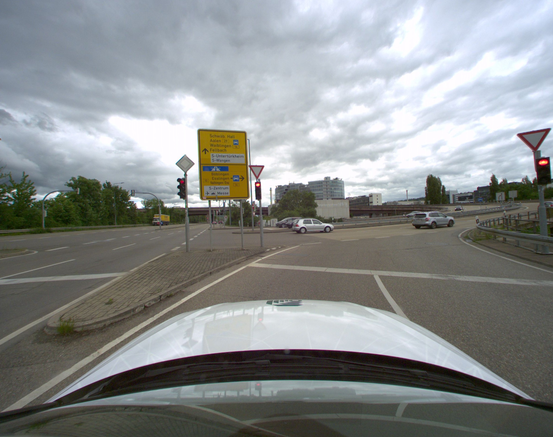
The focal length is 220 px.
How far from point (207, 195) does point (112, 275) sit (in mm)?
4892

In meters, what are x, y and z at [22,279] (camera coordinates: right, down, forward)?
(-6.77, 1.59, 5.96)

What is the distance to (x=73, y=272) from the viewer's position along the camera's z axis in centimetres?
666

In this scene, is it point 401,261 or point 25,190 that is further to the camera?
point 25,190

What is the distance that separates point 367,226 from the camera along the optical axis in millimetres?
27639

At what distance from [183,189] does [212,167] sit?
1656 mm

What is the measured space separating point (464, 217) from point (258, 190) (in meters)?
39.2

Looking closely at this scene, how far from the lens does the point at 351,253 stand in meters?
8.83

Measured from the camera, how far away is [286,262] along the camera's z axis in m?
7.44

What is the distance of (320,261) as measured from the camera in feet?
24.0

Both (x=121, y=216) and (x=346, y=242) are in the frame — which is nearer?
(x=346, y=242)

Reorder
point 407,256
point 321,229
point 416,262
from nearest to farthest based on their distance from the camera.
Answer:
point 416,262
point 407,256
point 321,229

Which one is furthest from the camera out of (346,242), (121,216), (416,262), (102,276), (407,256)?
(121,216)

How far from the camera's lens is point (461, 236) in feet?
47.4

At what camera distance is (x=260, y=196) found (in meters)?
11.0

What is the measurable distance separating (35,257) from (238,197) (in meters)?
9.18

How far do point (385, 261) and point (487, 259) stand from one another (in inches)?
138

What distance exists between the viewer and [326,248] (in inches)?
410

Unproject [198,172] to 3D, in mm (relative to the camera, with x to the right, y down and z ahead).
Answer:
(-3579, -2076, 10012)

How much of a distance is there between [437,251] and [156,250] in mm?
13261

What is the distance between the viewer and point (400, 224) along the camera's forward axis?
2854 centimetres

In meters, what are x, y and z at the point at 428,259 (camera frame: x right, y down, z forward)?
(5.25, 1.40, 7.42)

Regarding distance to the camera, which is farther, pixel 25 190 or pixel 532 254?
pixel 25 190
